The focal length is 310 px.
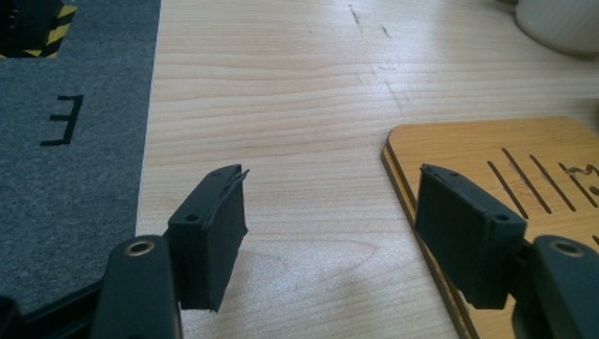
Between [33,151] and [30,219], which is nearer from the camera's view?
[30,219]

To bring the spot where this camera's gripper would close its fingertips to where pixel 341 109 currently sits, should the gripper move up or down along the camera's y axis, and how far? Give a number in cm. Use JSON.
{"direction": "up", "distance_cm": 4.3}

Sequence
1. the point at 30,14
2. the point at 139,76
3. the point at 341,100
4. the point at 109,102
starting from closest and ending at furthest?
the point at 341,100 < the point at 109,102 < the point at 139,76 < the point at 30,14

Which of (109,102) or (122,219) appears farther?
(109,102)

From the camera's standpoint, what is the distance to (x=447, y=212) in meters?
0.09

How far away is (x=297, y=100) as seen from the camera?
183 mm

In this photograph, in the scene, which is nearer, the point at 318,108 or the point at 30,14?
the point at 318,108

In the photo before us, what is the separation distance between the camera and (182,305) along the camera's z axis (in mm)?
70

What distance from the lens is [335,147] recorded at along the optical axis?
0.17m

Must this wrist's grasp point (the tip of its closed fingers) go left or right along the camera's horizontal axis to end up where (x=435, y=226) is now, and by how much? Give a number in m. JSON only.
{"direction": "right", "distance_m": 0.031}

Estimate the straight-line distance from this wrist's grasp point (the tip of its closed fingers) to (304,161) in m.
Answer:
0.05

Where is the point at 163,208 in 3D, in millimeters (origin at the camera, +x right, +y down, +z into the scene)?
(-60, 17, 133)

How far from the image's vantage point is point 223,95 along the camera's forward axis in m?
0.18

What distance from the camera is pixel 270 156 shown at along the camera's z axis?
0.514ft

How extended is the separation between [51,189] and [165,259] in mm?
930

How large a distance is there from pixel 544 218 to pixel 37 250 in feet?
2.98

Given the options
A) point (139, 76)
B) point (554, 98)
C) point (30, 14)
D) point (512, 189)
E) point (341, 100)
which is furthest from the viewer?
point (30, 14)

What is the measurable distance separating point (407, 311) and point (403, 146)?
0.267ft

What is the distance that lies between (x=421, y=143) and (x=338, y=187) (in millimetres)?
54

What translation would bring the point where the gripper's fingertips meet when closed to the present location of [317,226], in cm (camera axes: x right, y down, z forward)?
(-0.2, 1.8, 2.4)

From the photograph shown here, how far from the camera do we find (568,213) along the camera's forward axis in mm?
152

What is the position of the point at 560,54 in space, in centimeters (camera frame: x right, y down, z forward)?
(22.6, -10.0, 26.5)

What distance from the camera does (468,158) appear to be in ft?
0.54

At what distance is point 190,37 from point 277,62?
0.201ft

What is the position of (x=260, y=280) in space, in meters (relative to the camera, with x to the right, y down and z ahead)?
(-0.016, 0.044, 0.122)

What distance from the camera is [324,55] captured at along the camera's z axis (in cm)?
21.4
